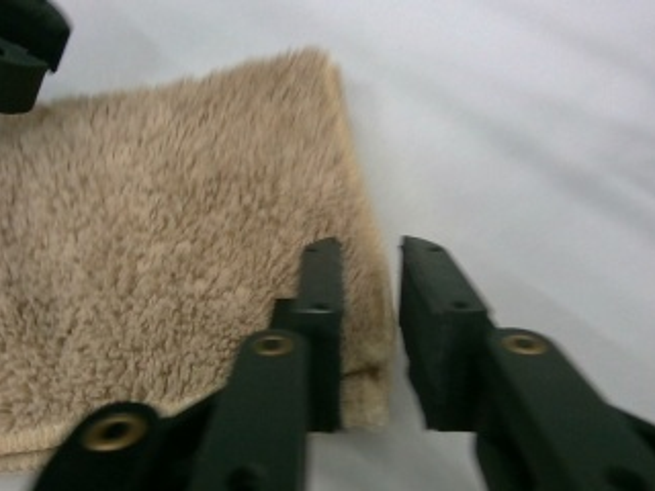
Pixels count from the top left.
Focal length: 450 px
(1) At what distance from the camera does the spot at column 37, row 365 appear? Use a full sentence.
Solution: In this image, the depth of the spot at column 37, row 365 is roughly 9.7cm.
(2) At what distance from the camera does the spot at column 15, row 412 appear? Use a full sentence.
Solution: In this image, the depth of the spot at column 15, row 412 is roughly 9.1cm.
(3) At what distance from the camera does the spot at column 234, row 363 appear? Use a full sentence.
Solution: In this image, the depth of the spot at column 234, row 363 is roughly 6.6cm.
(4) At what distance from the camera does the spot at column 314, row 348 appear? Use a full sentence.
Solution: In this image, the depth of the spot at column 314, row 348 is roughly 7.5cm.
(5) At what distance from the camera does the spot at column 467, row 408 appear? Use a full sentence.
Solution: In this image, the depth of the spot at column 467, row 408 is roughly 7.6cm.
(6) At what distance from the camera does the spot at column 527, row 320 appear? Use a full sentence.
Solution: In this image, the depth of the spot at column 527, row 320 is roughly 12.8cm.
